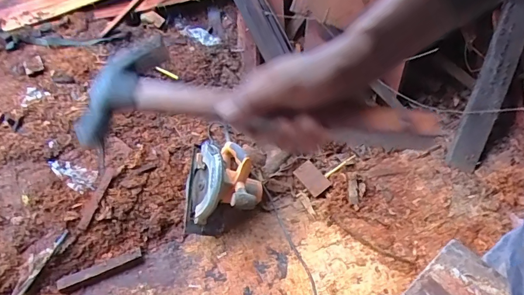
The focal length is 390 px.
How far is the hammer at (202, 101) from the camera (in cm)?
35.4
